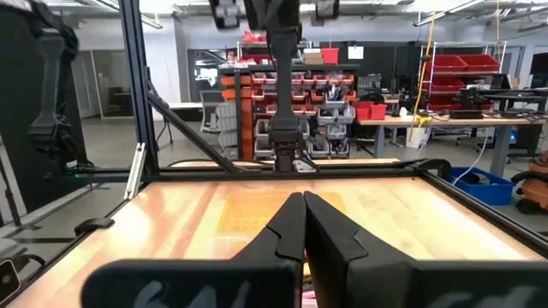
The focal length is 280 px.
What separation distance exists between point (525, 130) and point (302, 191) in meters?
3.965

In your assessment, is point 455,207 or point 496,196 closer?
point 455,207

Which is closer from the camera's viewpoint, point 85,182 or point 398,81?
point 85,182

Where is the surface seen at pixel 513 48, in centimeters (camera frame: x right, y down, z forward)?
(390.1, -176.0, 451.6)

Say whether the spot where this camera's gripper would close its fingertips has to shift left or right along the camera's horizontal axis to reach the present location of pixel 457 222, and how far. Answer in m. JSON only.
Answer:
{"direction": "right", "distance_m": 0.323}

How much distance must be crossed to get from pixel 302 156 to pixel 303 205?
680 millimetres

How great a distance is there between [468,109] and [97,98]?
17.709 ft

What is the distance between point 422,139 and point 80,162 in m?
3.659

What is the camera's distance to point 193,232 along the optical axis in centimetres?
48.4

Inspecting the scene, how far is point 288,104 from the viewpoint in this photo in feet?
2.316

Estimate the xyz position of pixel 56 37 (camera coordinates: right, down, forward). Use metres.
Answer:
(-0.515, -0.280, 0.649)

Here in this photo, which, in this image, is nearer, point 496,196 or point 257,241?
point 257,241

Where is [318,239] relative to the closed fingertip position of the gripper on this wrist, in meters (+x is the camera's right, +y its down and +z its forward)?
(0.002, 0.005, -0.030)

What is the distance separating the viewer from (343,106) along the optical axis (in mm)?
2241

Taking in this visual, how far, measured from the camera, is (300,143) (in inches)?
28.99

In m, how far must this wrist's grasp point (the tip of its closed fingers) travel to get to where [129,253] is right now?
0.415

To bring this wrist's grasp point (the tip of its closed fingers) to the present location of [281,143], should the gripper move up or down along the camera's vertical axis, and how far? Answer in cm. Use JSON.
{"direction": "up", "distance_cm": 5.1}

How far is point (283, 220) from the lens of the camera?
0.079 meters

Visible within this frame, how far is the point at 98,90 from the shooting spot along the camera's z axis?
4684mm

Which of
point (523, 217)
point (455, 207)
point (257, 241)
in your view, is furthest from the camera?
point (523, 217)

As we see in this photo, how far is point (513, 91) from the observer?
3.177 m

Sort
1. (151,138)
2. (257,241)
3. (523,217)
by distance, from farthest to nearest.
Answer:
(523,217) > (151,138) > (257,241)

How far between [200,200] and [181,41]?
486.2 centimetres

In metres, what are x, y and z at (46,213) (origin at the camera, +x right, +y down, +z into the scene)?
(-1.957, 0.495, 2.357)

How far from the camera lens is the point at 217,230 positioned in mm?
485

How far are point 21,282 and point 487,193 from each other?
2877 mm

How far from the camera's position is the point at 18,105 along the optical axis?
2185 millimetres
